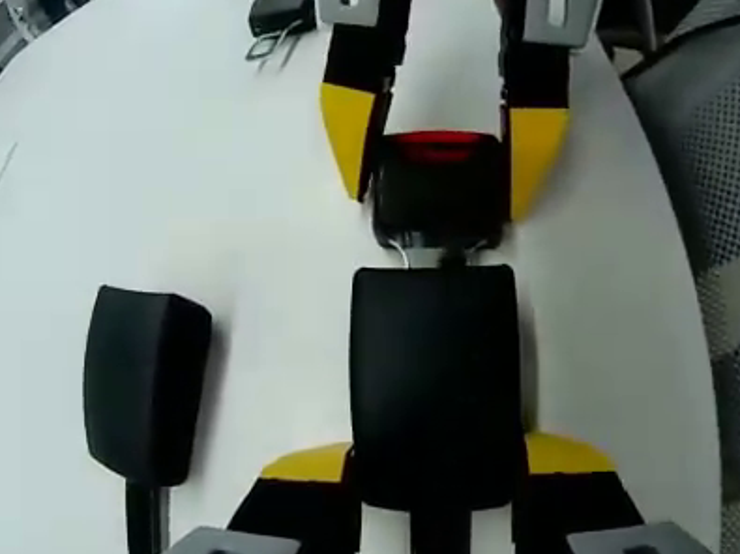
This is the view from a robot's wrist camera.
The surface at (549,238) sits 140 millimeters from the camera.
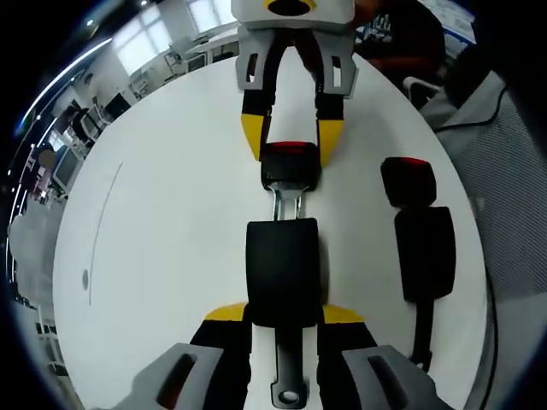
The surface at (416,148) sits 169 millimeters from the camera.
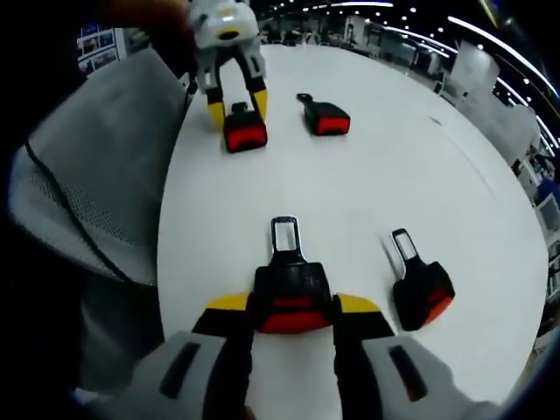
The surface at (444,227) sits 158 millimeters from the camera.
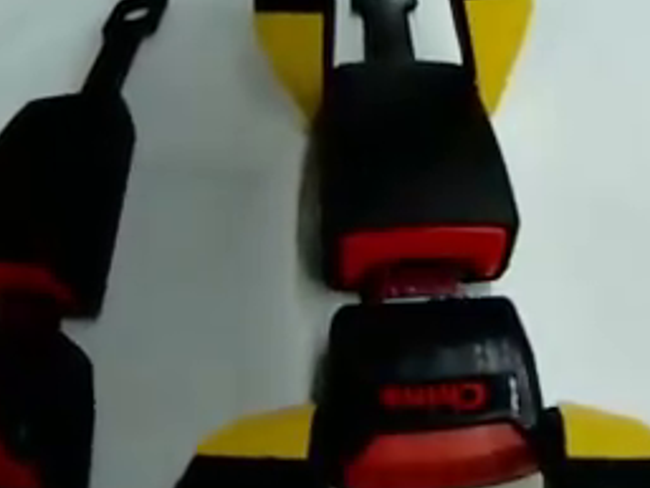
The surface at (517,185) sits 168 millimeters from the camera.
